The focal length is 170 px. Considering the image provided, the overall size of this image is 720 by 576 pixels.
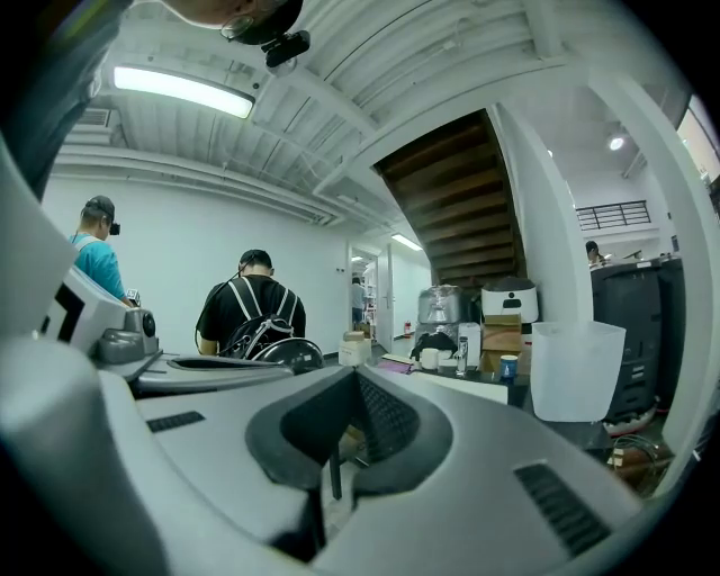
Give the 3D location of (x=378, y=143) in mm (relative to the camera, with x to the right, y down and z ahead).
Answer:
(205, -1313, 1317)

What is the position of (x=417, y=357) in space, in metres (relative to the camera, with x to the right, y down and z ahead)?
(0.546, 0.656, 1.396)

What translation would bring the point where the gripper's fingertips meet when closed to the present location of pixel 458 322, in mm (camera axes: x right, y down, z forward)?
(1101, 363, 1539)

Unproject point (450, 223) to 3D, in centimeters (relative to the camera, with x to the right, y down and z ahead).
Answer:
(124.3, -80.1, 201.5)

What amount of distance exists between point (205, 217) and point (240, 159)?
0.816m

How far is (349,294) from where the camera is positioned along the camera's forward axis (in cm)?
308.2

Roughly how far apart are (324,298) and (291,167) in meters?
1.947

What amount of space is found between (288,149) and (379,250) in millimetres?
2771

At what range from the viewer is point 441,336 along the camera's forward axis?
146.3 centimetres

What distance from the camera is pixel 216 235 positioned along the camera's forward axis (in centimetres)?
165.7

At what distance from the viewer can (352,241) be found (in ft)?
10.755

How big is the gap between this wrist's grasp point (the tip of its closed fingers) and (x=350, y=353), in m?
2.315

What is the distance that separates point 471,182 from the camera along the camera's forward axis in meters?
1.454

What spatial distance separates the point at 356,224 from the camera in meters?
3.262

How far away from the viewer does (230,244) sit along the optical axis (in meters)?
1.771

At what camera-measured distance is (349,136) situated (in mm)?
1459

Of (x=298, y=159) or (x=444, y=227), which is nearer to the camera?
(x=298, y=159)

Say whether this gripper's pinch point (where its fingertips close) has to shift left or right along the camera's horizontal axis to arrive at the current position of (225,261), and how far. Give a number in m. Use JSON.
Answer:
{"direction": "left", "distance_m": 1.558}

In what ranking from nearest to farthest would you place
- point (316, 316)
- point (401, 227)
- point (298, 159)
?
point (298, 159), point (316, 316), point (401, 227)

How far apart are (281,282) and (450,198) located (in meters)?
2.404

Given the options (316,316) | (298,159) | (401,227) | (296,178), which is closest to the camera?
(298,159)

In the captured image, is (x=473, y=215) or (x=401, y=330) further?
(x=401, y=330)

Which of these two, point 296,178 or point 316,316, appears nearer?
point 296,178

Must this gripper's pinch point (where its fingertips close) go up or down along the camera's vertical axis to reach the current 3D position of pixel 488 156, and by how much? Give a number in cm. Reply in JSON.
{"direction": "up", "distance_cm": 127.0}

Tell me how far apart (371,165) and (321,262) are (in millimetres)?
1617

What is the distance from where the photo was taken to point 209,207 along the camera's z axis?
1583 mm

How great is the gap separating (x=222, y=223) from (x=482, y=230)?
3218 mm
